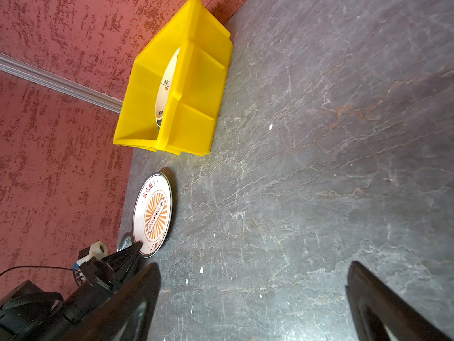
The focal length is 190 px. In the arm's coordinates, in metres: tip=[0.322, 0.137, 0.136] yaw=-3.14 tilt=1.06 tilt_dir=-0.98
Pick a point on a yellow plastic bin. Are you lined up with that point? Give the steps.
Yellow plastic bin: pixel (194, 32)
Spot straight below the gripper: (342, 257)
Gap right in the image ≈ -0.146 m
Gap up in the image ≈ 0.311 m
Image right, in the arm's axes = (cos(yaw), sin(yaw)) = (cos(-3.14), sin(-3.14)) = (-1.000, -0.002)
Image up, in the arm's axes = (-sin(yaw), cos(yaw)) = (0.002, -1.000)
Move = gap right × image right + gap up × image up = -0.146 × (-1.000, -0.002) + 0.311 × (0.002, -1.000) = (0.147, -0.311) m
Target = tip + move = (0.322, 0.137) + (0.147, -0.311) = (0.469, -0.174) m
Length of the move = √(0.147² + (-0.311)²) = 0.344 m
Lined up (within 0.02 m)? 0.344 ≥ 0.02, so no
